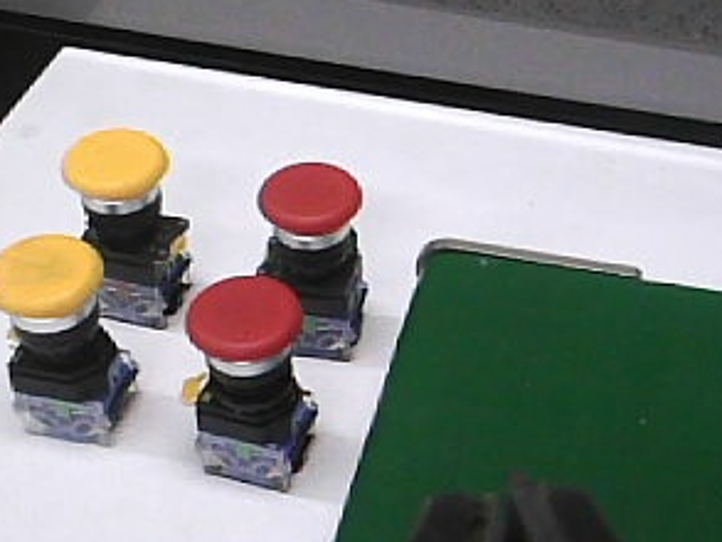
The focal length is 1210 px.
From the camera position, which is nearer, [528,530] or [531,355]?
[528,530]

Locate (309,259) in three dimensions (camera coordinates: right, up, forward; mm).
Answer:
(-19, 4, 459)

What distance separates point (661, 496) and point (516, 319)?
0.084 metres

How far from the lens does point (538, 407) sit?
0.384 m

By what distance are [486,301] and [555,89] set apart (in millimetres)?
222

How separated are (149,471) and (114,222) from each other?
95 millimetres

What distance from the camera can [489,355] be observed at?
0.399 metres

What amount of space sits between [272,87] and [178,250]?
0.541ft

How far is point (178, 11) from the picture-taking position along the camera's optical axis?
63.9 centimetres

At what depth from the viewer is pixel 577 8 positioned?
56.7 cm

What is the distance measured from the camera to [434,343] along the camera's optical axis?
1.325 ft

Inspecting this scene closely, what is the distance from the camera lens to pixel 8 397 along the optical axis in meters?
0.483

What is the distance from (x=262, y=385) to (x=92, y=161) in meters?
0.115

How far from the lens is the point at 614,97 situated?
23.66 inches

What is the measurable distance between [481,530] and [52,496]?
37.2 centimetres

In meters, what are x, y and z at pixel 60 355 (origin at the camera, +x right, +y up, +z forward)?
(-0.102, -0.029, 0.434)

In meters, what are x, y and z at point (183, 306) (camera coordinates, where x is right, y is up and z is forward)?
(-0.073, -0.015, 0.517)

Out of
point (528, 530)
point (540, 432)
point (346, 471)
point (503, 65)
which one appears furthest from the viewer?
point (503, 65)

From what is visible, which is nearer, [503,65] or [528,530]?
[528,530]

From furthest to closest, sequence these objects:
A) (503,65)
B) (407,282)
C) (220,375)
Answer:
(503,65) > (407,282) > (220,375)

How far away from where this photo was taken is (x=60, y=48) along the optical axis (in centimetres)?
67.7

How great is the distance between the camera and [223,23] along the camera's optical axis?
636 mm

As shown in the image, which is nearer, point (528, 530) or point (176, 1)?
point (528, 530)
